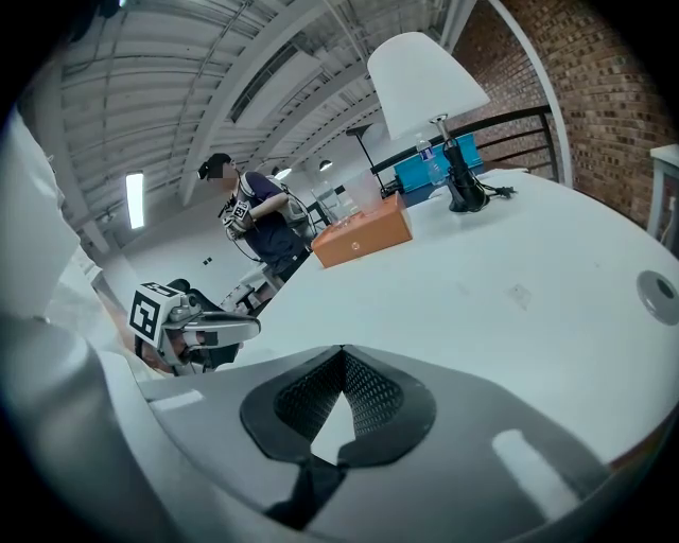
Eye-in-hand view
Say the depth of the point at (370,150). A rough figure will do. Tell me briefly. It's roughly 4656mm from the lens.
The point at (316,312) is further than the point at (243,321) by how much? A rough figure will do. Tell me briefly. 90mm, approximately.
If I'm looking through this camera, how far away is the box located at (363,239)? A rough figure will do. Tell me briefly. It's 356mm away.
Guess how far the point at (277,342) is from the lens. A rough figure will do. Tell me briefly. It's 273mm away.
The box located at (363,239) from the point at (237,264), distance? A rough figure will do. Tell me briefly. That's roughly 4110mm.
